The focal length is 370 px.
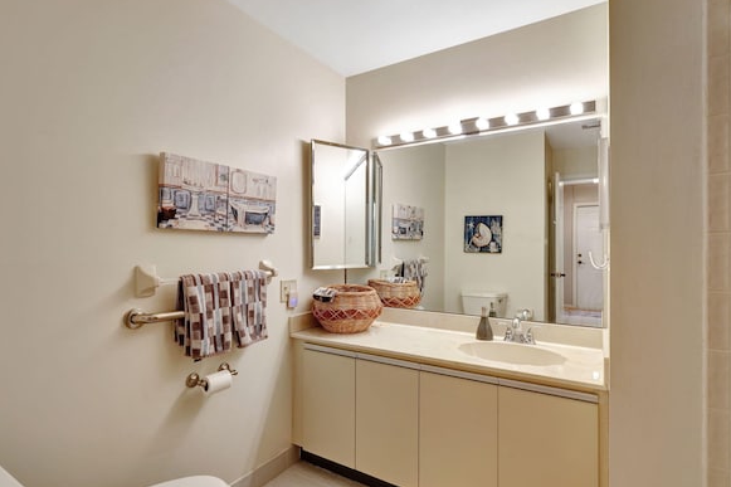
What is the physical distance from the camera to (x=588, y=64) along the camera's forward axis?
6.04 ft

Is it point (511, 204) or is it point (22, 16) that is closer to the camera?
point (22, 16)

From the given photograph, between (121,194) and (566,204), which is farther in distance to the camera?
(566,204)

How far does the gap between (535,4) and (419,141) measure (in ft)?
2.82

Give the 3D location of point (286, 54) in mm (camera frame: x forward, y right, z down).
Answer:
(2127, -446, -1057)

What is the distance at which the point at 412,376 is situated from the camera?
1713 millimetres

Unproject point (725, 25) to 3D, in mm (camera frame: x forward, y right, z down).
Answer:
(953, 886, -535)

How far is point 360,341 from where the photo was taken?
6.41 ft

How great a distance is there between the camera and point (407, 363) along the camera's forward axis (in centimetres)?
173

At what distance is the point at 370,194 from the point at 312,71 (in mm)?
831

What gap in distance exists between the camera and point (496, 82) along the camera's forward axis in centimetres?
210

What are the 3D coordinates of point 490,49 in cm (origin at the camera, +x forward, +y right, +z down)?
(211, 68, -107)

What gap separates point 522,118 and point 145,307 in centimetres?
200

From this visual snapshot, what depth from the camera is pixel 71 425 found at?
1255 mm

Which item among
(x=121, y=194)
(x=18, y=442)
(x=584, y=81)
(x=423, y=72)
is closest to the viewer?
(x=18, y=442)

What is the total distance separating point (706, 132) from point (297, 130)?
1802mm

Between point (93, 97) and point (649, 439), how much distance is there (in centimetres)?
208

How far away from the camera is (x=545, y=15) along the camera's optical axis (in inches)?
75.1

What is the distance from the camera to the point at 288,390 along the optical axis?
212 cm

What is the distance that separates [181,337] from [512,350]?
1.53 meters

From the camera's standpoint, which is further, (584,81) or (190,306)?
(584,81)

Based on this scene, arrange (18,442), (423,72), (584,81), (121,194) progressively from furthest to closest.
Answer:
(423,72) → (584,81) → (121,194) → (18,442)

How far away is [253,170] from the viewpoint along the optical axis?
75.6 inches
